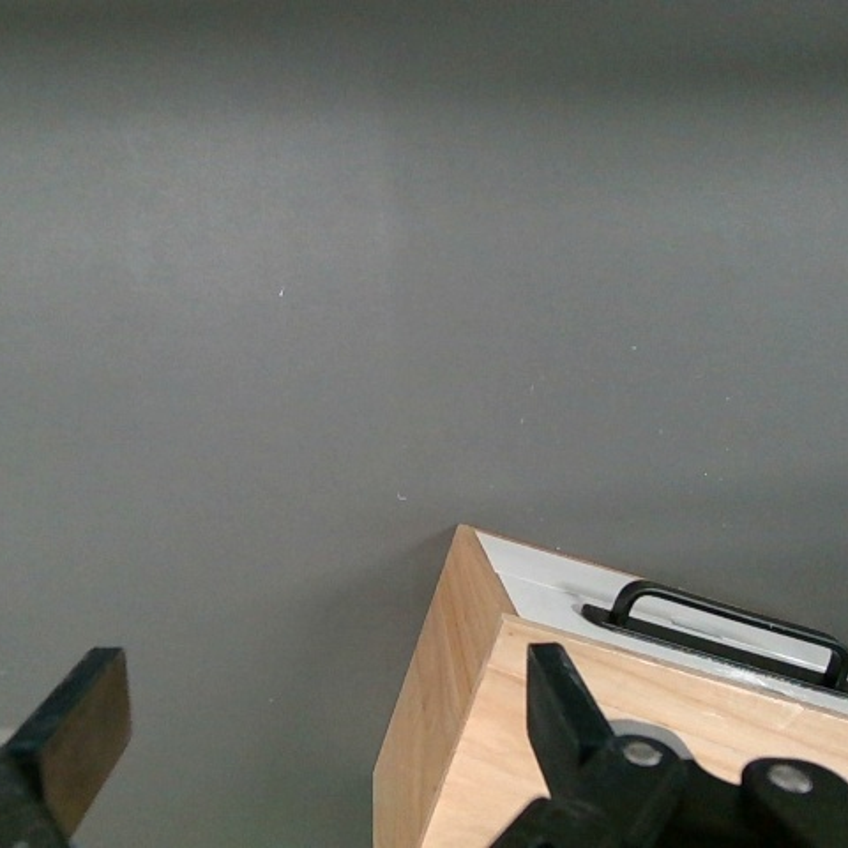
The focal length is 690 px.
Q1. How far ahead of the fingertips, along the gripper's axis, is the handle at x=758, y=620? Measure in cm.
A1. 28.1 cm

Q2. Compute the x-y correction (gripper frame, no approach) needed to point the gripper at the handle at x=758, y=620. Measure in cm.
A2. right by 26.6 cm / down by 8.8 cm

